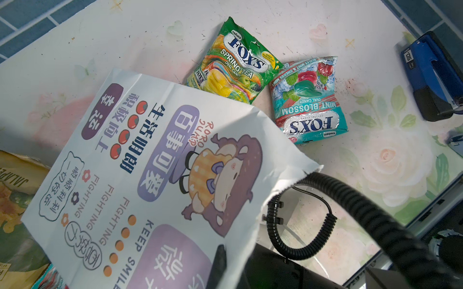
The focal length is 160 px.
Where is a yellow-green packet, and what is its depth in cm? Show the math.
Pixel: (235, 62)
Edges: (208, 50), (259, 93)
Size in the image = sqrt((259 - 208)^2 + (93 - 50)^2) = 67 px
Physical size: about 11.3 cm
Distance from the camera = focal length * physical size / size in the image = 160 * 11.3 / 67 = 27.0 cm
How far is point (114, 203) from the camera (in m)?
0.14
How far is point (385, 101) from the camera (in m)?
0.33
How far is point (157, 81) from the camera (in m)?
0.16
